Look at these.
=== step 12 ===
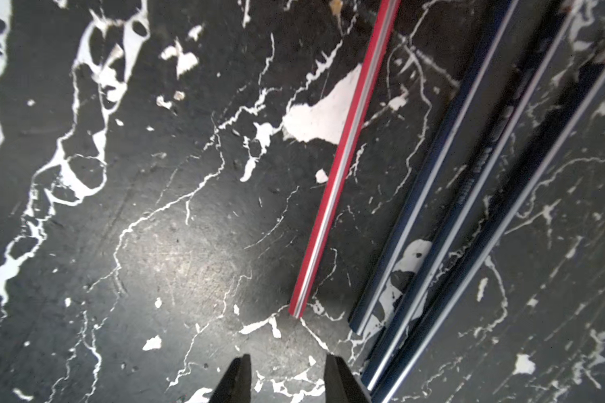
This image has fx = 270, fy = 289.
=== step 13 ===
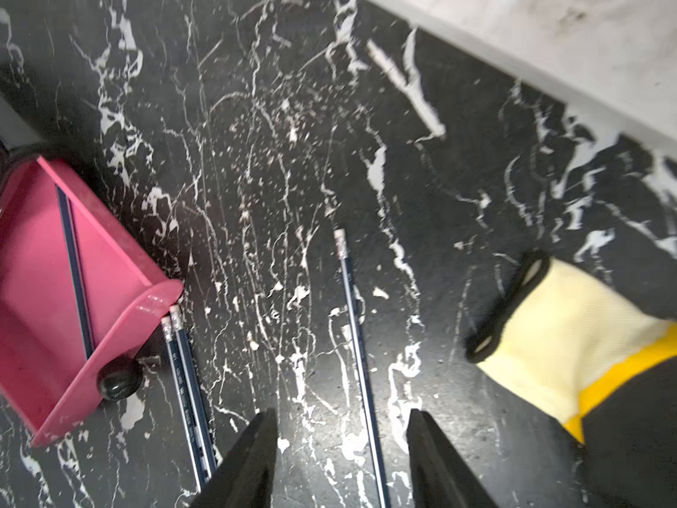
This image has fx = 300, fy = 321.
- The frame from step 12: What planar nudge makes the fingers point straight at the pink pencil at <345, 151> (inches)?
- right: 0.9 inches / up: 2.3 inches
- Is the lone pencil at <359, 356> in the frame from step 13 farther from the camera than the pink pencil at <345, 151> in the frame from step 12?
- yes
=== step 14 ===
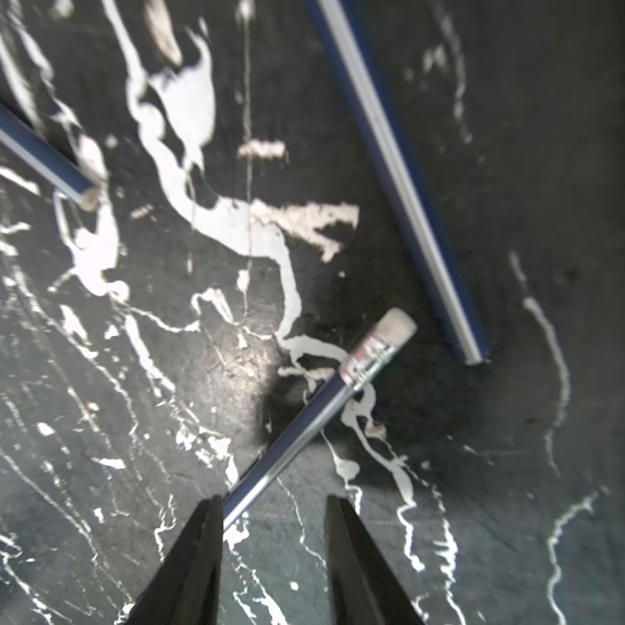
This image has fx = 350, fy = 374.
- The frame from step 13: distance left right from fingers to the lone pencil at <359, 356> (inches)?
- right: 0.4 inches
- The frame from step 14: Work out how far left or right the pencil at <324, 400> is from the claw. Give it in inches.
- right: 0.5 inches
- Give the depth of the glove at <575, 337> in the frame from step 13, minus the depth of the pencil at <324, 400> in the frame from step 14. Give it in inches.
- 3.0 inches
